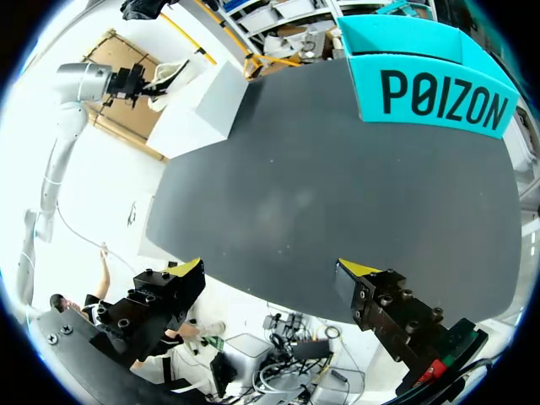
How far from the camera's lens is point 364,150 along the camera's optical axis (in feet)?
0.953

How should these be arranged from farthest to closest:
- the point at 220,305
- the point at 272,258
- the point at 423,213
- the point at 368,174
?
the point at 220,305 → the point at 272,258 → the point at 368,174 → the point at 423,213

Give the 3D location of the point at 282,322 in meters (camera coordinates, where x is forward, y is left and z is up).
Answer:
(0.803, -0.059, -0.664)

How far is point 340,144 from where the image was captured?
1.047 ft

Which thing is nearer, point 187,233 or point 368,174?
point 368,174

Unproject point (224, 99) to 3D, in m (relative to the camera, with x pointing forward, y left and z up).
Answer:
(0.482, 0.148, 0.314)

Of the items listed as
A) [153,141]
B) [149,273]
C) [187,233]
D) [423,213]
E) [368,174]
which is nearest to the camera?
[149,273]

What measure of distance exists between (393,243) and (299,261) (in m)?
0.158

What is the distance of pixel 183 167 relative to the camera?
23.36 inches

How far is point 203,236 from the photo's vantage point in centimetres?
42.2

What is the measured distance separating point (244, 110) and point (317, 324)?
3.372ft

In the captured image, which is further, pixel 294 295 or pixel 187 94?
pixel 187 94

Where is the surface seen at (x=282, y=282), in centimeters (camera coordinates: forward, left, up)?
(28.9, -1.9, -14.3)

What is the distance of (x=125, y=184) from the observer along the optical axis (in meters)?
1.113

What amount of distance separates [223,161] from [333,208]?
1.078ft

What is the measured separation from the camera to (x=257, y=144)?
431mm

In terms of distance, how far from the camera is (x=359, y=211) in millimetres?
265

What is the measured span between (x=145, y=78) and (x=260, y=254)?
5.554ft

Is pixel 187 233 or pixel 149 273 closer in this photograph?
pixel 149 273

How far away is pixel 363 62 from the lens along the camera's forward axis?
178 millimetres

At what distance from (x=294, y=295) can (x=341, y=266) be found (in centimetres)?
20.5

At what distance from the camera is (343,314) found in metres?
0.221

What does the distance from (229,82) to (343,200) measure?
1.710 feet
